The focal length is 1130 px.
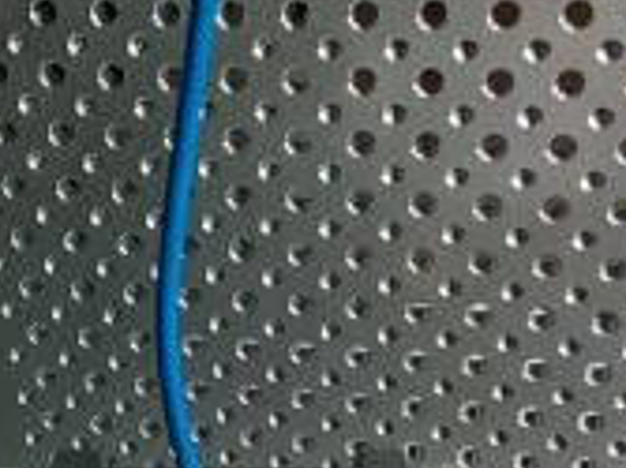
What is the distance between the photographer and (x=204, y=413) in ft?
1.378

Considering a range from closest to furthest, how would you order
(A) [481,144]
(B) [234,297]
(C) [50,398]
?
(A) [481,144], (B) [234,297], (C) [50,398]

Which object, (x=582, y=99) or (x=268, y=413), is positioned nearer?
(x=582, y=99)

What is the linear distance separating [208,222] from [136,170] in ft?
0.100

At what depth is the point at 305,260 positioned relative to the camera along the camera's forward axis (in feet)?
1.263

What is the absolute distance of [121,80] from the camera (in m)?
0.365

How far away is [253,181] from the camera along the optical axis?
371 mm

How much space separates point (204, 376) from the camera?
0.412 meters

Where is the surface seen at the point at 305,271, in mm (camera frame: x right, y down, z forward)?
(-3, 13, 386)

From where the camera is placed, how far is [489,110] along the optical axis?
35.1 cm

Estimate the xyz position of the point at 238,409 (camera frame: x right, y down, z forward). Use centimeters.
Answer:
(-2.8, 6.6, 41.7)

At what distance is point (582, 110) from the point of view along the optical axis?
1.137ft

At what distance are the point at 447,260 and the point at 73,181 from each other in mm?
129

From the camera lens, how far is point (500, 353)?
1.277 feet

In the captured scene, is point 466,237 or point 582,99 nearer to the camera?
point 582,99

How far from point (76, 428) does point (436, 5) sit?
0.210 m

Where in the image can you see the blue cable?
[181,207]

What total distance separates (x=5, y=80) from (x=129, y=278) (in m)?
0.080
